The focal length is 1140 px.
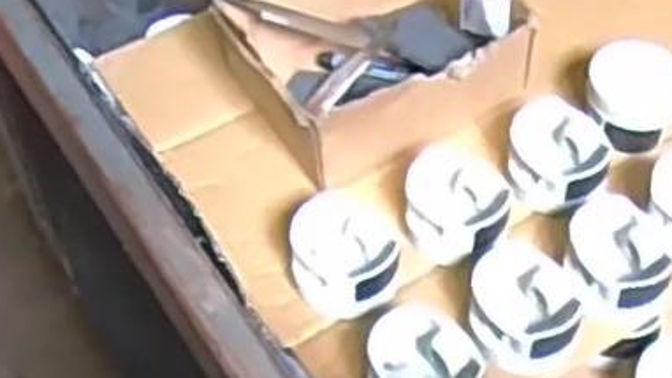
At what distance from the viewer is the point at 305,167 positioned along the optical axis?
864 mm

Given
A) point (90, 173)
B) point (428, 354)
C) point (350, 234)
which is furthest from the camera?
point (350, 234)

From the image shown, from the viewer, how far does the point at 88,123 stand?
53.4 centimetres

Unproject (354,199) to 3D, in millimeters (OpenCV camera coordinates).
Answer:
(14, 8, 858)

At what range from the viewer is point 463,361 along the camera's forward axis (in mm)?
748

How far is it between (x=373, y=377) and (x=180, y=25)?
1.315 feet

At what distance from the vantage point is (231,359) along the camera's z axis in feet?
1.511

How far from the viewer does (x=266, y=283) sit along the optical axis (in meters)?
0.840

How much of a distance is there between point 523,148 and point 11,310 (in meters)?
0.653

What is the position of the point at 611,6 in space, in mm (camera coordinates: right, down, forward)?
(244, -162, 994)

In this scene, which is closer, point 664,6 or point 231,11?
point 231,11

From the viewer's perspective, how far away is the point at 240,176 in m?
0.901

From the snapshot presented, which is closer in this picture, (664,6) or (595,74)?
(595,74)

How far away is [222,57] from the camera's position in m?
0.978

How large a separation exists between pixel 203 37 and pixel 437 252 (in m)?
0.306

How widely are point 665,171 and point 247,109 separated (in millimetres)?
340

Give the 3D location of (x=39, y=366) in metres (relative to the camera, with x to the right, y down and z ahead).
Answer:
(-0.310, 0.186, 1.220)

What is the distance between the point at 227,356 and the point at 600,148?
0.455 metres

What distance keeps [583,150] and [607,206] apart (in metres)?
0.062

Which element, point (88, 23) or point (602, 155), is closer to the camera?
point (602, 155)

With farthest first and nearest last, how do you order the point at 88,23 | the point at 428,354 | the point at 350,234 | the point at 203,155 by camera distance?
the point at 88,23, the point at 203,155, the point at 350,234, the point at 428,354

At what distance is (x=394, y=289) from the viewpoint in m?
0.818

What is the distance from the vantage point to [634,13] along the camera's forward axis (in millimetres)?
990
